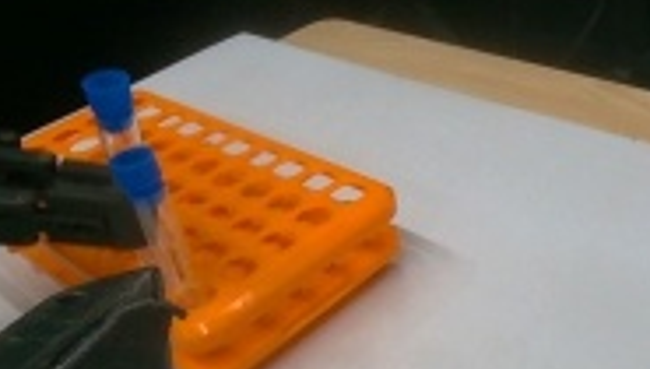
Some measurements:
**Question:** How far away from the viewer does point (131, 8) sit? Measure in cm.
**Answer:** 135 cm.

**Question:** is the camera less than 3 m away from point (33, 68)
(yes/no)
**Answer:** Yes.

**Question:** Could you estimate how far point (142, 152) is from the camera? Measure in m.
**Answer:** 0.29 m.

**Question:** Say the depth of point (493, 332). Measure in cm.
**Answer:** 34 cm.

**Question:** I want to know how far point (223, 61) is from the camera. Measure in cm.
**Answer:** 68 cm.

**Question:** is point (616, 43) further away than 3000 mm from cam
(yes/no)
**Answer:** No.

